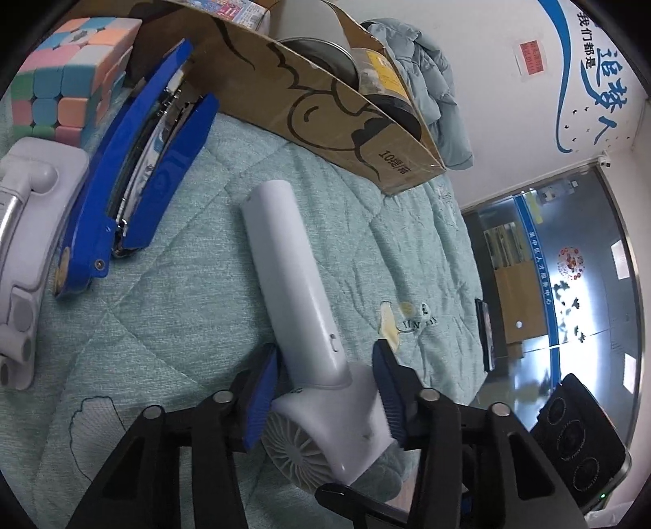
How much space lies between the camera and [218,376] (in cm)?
11.1

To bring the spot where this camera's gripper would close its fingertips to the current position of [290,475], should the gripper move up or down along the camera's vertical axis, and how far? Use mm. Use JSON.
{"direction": "down", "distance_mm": 61}

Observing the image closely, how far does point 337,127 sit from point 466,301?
0.37 metres

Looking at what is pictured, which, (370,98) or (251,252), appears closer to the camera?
(251,252)

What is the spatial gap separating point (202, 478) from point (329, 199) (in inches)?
8.32

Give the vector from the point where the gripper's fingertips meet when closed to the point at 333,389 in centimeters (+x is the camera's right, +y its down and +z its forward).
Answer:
(0.4, 1.4, -2.3)

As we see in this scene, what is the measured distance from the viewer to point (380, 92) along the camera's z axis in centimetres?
16.4

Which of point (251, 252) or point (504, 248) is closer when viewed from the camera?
point (251, 252)

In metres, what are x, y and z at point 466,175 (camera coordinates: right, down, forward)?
(1.114, -0.847, 1.629)

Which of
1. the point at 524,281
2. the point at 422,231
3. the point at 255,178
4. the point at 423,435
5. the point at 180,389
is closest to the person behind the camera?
the point at 423,435

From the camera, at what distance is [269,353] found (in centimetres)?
11.1

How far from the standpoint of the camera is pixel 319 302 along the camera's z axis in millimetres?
120

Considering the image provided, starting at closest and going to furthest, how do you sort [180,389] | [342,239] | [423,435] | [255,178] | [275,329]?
[423,435], [180,389], [275,329], [255,178], [342,239]

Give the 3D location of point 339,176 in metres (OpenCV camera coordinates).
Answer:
(0.014, -0.104, 0.231)

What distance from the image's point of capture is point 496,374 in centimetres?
189.5

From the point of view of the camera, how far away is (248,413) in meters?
0.07

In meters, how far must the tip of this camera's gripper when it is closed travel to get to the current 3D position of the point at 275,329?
0.03

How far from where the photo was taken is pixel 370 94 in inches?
6.49

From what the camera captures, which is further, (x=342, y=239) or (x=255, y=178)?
(x=342, y=239)

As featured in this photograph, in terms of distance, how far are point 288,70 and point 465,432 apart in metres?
0.20

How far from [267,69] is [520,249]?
257.8cm

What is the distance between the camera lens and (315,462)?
0.09m

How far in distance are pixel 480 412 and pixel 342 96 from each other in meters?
0.20

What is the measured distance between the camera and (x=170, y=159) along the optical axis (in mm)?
98

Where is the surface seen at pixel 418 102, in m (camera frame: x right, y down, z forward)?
(0.228, -0.438, 0.464)

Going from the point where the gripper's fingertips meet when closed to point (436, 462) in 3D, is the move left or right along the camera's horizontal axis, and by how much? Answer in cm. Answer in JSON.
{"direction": "right", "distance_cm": 2.9}

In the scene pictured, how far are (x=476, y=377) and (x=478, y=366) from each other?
0.03 metres
